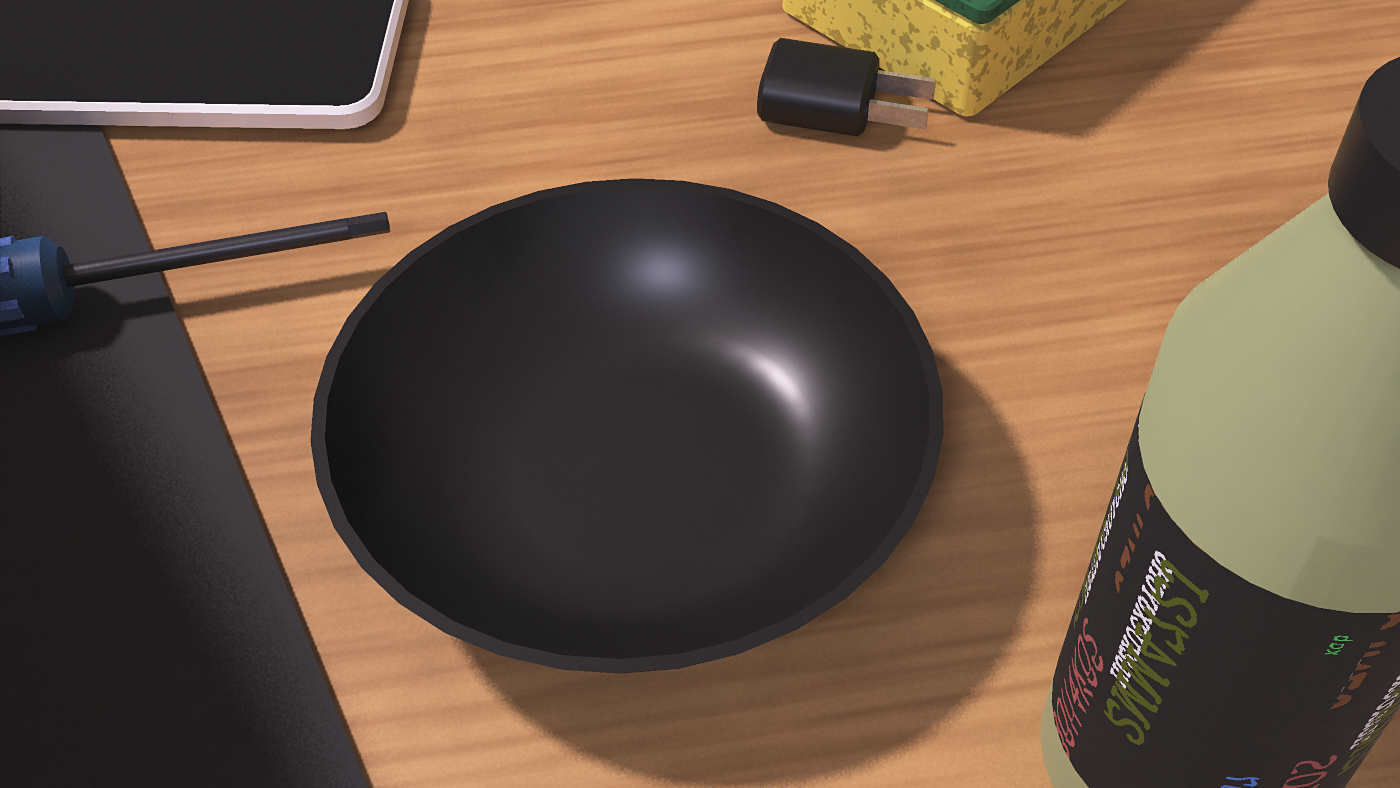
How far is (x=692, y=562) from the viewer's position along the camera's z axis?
1.142 ft

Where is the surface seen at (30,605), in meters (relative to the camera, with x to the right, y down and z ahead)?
(-0.145, 0.046, 0.345)

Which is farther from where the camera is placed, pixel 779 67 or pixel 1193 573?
pixel 779 67

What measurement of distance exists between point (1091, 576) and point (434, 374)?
6.41 inches

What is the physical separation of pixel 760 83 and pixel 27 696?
23.9 cm

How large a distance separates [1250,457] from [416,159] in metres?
0.28

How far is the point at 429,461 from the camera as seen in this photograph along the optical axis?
36.0 centimetres

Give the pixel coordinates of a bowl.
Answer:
(627,425)

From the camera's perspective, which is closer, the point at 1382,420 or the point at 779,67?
the point at 1382,420

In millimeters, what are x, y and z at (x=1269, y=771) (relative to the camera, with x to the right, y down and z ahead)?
(96, 63, 268)

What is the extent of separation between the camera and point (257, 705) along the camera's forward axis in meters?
0.33

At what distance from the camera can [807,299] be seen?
0.38 meters

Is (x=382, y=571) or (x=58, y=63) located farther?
(x=58, y=63)

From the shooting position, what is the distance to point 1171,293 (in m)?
0.40

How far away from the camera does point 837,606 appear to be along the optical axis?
13.60 inches

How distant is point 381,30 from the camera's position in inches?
17.95

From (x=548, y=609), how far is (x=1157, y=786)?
128mm

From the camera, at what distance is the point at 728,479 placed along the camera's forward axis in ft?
1.19
